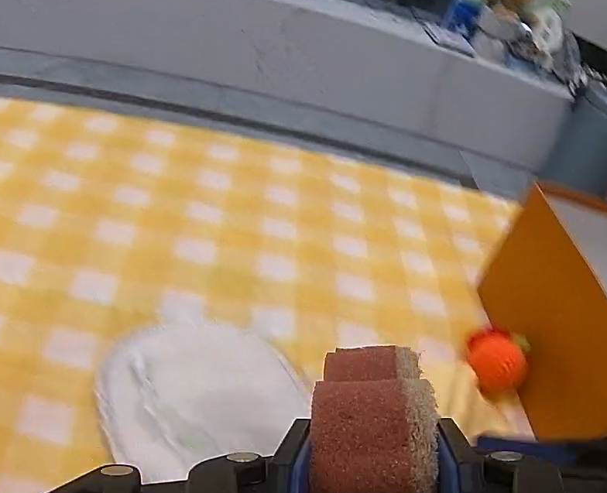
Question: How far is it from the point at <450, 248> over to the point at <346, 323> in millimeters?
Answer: about 176 mm

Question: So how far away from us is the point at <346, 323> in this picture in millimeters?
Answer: about 422 mm

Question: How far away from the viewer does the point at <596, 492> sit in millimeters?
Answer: about 84 mm

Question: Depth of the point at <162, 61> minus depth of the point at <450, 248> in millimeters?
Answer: about 1119 mm

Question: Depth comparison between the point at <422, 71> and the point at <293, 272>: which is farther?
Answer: the point at <422, 71>

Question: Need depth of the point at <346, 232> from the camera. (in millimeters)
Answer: about 516 mm

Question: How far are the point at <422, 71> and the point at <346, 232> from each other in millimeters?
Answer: about 1344 mm

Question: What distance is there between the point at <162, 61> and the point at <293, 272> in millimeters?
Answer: about 1415 mm

